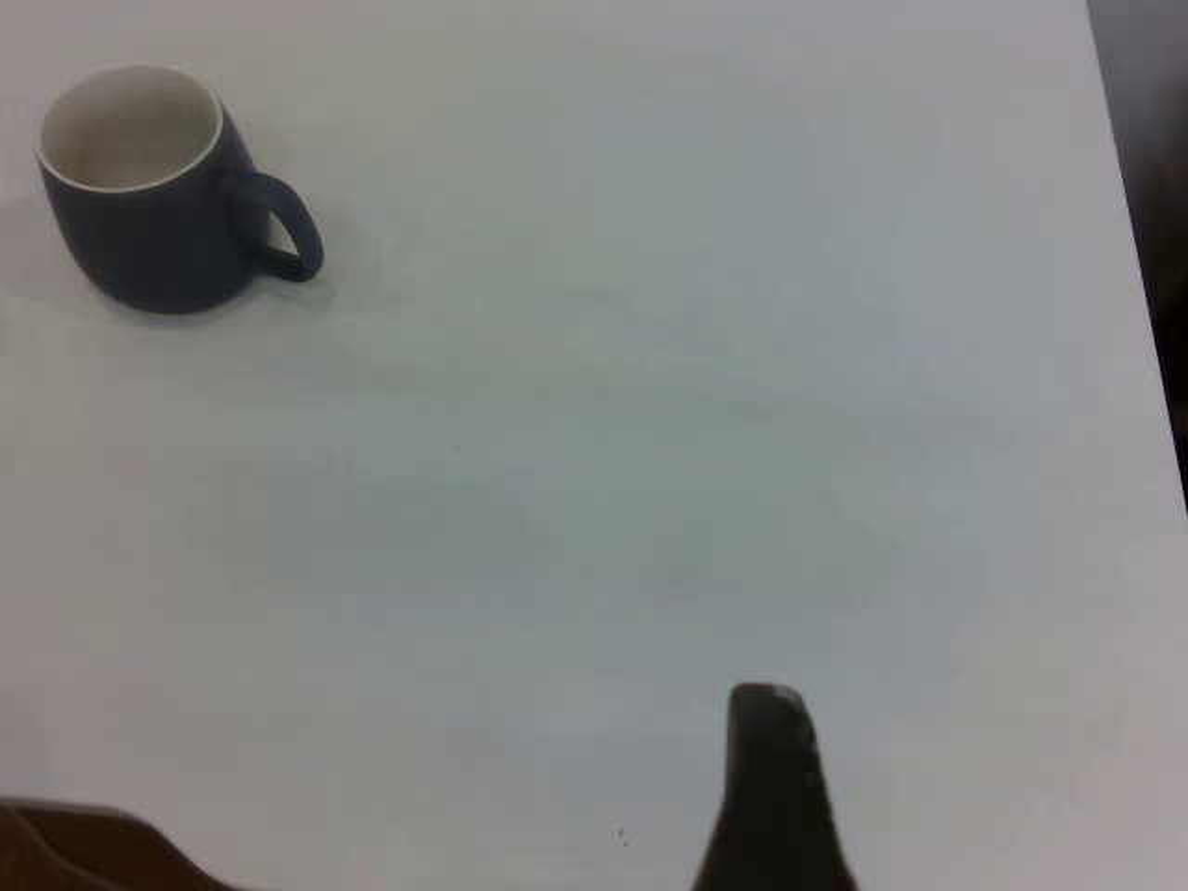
Question: open gripper how much for the grey cup at (158, 195)?
Answer: 90 mm

